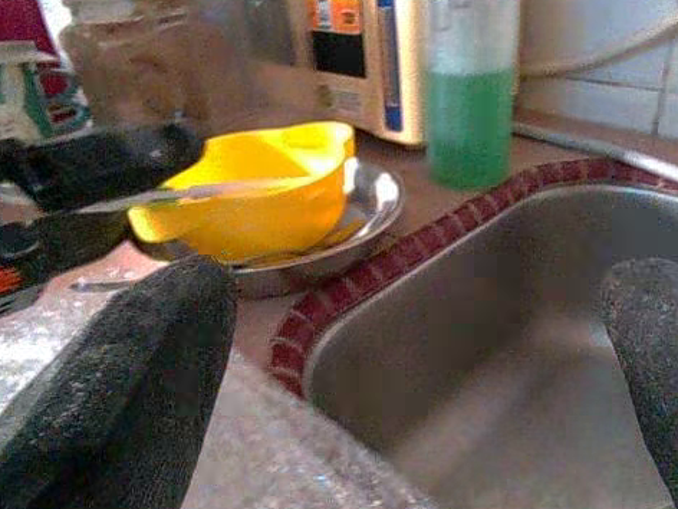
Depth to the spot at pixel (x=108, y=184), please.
228 mm
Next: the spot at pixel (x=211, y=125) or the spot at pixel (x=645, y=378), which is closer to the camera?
the spot at pixel (x=645, y=378)
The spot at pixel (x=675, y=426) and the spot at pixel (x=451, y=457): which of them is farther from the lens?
the spot at pixel (x=451, y=457)
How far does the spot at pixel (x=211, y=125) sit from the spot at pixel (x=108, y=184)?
274 mm
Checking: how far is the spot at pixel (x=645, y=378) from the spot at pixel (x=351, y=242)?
218 mm
